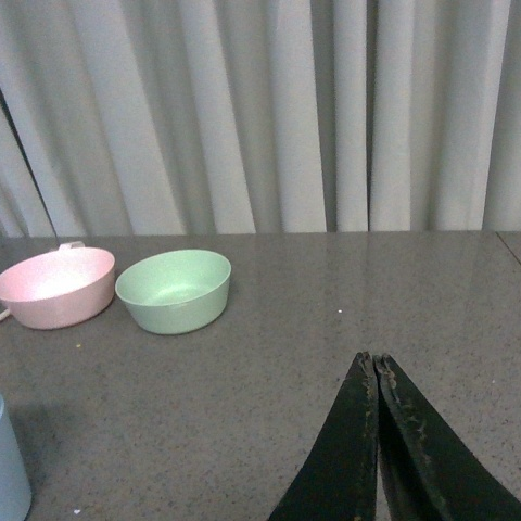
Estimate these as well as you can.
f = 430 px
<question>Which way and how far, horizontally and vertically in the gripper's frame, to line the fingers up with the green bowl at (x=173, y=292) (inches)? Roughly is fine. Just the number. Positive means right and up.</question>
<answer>-7, -8</answer>
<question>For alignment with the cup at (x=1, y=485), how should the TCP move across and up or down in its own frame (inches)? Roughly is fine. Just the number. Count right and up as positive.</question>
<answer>-7, -6</answer>
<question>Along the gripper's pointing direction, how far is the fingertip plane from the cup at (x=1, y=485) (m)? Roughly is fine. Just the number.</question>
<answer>0.07</answer>
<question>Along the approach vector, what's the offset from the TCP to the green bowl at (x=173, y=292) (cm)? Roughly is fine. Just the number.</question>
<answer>34</answer>
